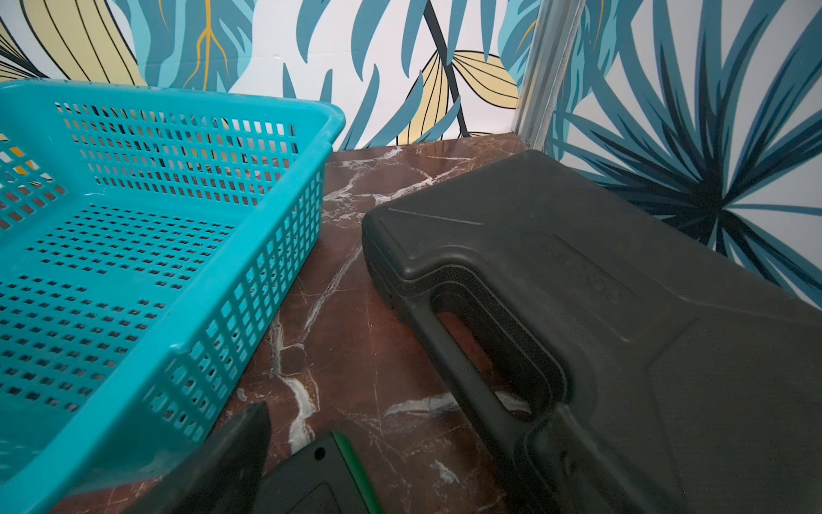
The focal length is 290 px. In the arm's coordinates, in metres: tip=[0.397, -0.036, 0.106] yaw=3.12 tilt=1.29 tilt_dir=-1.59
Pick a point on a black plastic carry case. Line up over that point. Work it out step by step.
Black plastic carry case: pixel (622, 312)
Where the gripper would land: (405, 485)
Offset right in the image ≈ 0.116 m
Offset up in the image ≈ 0.060 m
Image right, in the arm's axes = (cos(yaw), sin(yaw)) = (cos(3.12), sin(3.12)) = (-1.000, 0.022)
Image up, in the arm's axes = (-sin(yaw), cos(yaw)) = (-0.022, -1.000)
Move = offset right * image right + offset up * image up = 0.116 * (-1.000, 0.022) + 0.060 * (-0.022, -1.000) = (-0.117, -0.057) m
New position = tip + move = (0.397, -0.036) + (-0.117, -0.057) = (0.280, -0.093) m
Length of the move = sqrt((-0.117)^2 + (-0.057)^2) = 0.130 m
Lined up before the move (within 0.02 m)? 0.130 >= 0.02, so no
